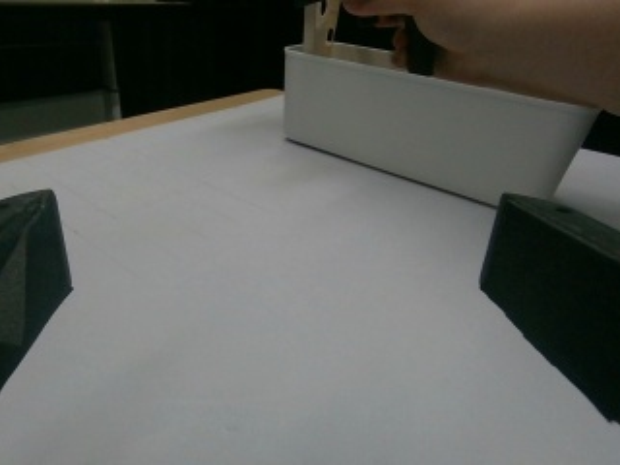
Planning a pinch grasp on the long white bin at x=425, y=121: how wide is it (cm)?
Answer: About 8.9 centimeters.
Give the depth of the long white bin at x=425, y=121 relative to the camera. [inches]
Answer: Maybe 14.3 inches.
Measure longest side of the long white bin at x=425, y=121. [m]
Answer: It's 0.258 meters long.
